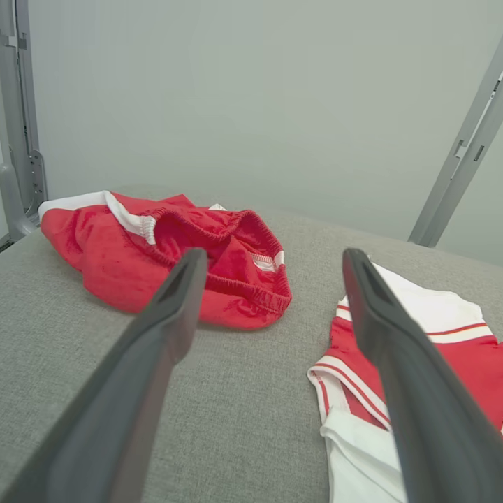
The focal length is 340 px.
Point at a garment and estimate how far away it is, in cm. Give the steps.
Position in the image: (121, 236)
Endpoints: (46, 236), (285, 273)
Span in the image = sqrt((285 - 46)**2 + (273 - 236)**2) = 242 px
Real span ~ 23.2 cm
Distance from the camera = focal length * real span / span in the image = 340 * 23.2 / 242 = 32.6 cm
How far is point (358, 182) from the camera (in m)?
0.804
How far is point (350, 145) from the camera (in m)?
0.766
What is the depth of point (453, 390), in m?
0.063
